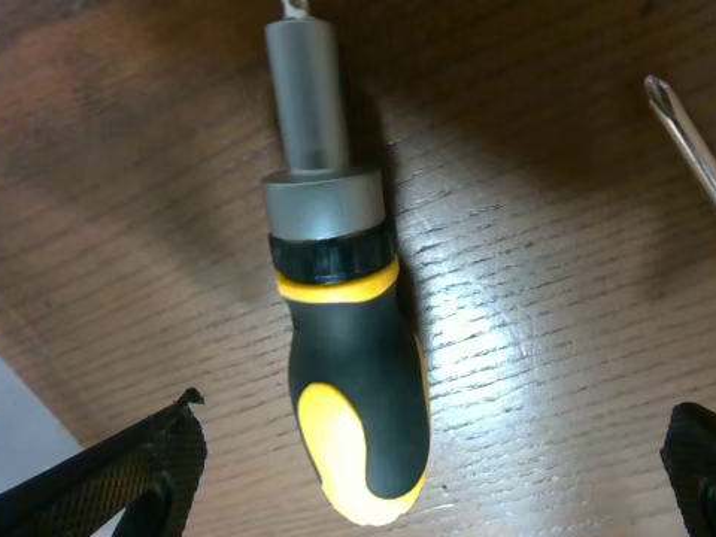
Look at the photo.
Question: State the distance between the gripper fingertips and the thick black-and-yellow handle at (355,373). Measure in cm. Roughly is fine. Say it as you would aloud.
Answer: Two centimetres

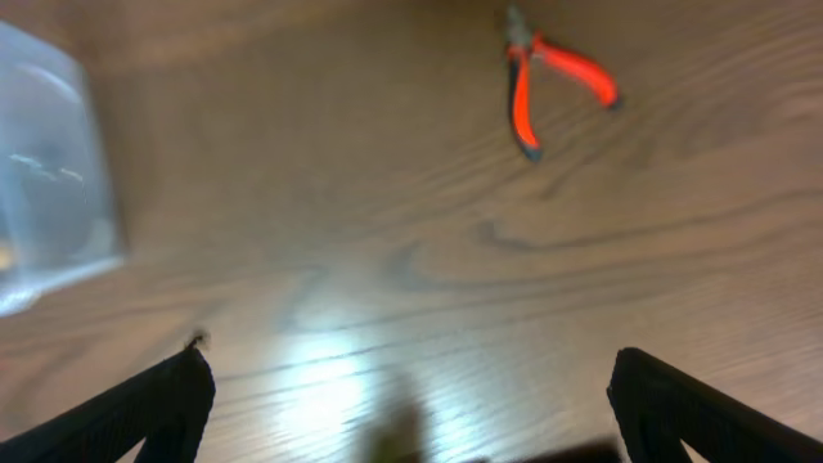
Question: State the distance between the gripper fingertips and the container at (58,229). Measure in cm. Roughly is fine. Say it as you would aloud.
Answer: Thirty-five centimetres

